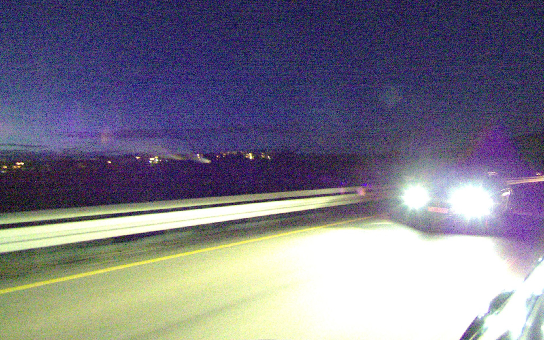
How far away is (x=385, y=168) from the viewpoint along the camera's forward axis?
233ft

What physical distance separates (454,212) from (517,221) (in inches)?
95.3

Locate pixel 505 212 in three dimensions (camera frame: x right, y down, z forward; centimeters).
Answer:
(756, 140, 898)

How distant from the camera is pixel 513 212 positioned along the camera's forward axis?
8972 mm

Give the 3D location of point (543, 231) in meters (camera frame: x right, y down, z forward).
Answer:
(6.54, 1.49, 6.68)

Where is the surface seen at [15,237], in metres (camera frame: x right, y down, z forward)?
(-18.44, 4.98, 20.51)

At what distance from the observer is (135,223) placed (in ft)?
216

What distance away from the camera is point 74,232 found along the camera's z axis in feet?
262

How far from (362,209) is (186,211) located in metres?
6.45

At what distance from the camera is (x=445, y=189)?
25.4 feet

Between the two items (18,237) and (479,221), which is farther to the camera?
(18,237)

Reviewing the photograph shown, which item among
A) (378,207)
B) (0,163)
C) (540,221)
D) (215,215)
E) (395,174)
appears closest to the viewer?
(540,221)

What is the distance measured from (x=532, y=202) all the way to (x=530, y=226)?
739 cm

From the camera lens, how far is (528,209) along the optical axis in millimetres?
10474

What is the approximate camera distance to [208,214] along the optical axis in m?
50.3

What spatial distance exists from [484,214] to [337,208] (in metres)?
3.92

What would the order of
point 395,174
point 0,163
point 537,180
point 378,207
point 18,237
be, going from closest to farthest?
point 378,207 < point 18,237 < point 0,163 < point 537,180 < point 395,174

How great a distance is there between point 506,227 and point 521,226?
1.42ft

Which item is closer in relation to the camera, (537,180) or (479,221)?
(479,221)

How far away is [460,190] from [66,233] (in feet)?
313

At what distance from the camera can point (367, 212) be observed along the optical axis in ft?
31.3

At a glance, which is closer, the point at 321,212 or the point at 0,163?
the point at 321,212

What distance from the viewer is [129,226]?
64.1 m
